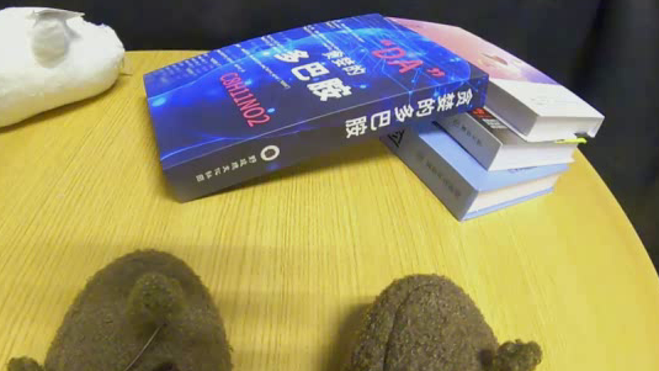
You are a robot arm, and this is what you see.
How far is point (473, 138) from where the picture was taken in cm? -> ~33.2cm.
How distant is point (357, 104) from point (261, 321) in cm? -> ~18.0cm.
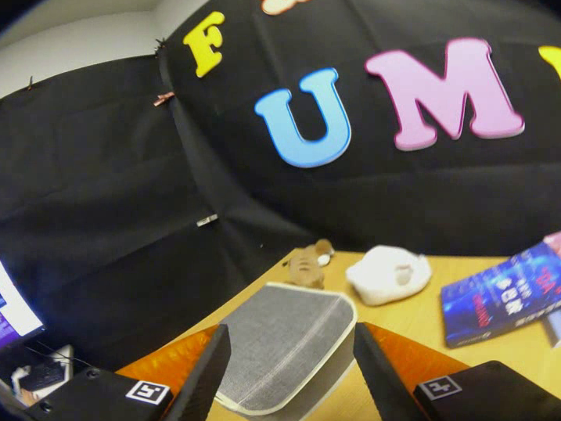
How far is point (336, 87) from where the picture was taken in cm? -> ~64.9cm.
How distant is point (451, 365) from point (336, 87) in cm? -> ~75.9cm.
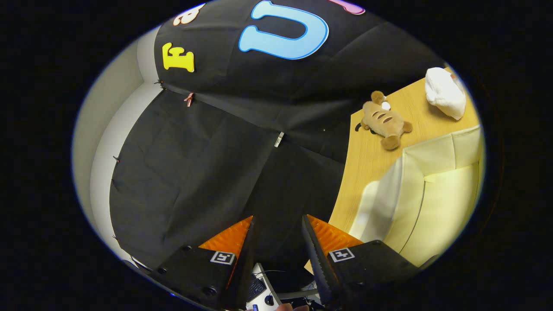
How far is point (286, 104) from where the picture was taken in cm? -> ~72.3cm.
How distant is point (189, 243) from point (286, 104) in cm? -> ~113.9cm.
